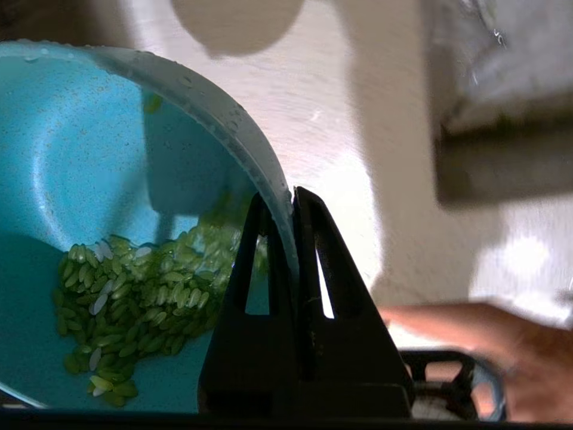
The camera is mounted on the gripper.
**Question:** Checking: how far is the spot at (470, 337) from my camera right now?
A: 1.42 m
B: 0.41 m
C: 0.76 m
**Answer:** B

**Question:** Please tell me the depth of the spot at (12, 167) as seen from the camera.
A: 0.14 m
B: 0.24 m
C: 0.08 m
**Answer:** A

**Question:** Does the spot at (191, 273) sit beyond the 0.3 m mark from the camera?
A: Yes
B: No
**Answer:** B

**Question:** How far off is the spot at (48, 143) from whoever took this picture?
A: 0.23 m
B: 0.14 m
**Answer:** B

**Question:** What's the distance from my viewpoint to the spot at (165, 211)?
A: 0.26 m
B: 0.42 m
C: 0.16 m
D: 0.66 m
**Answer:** C

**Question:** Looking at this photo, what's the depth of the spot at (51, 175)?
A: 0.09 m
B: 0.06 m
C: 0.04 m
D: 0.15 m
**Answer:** D

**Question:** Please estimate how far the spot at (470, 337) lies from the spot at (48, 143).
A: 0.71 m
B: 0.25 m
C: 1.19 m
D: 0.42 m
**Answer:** D

